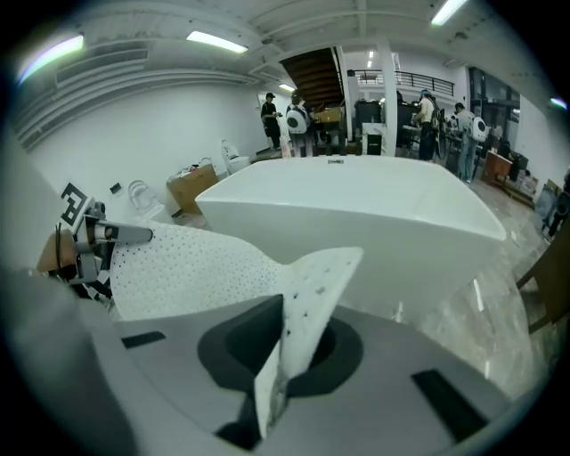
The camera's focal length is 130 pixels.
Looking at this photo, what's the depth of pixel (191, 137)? 6.9 feet
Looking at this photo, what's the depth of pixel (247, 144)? 11.7 feet
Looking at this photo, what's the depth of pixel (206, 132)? 7.8 feet
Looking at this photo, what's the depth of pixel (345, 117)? 8.1 feet
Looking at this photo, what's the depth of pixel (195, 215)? 6.6 feet
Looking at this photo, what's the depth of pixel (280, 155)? 11.5 feet
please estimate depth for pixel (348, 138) 9.0 feet
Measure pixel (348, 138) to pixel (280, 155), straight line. 6.1 feet
